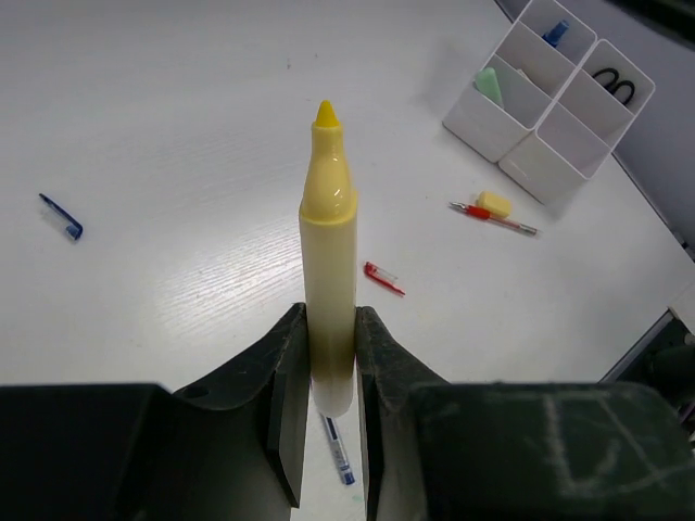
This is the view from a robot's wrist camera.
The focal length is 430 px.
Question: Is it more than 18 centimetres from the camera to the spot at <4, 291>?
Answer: yes

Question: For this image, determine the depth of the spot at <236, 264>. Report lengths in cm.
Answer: around 38.6 centimetres

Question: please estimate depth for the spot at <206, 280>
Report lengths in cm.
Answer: around 37.1 centimetres

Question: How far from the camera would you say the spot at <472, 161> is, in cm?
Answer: around 55.4 centimetres

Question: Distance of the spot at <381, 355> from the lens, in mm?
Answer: around 96 millimetres

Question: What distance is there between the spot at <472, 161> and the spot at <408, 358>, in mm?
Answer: around 508 millimetres

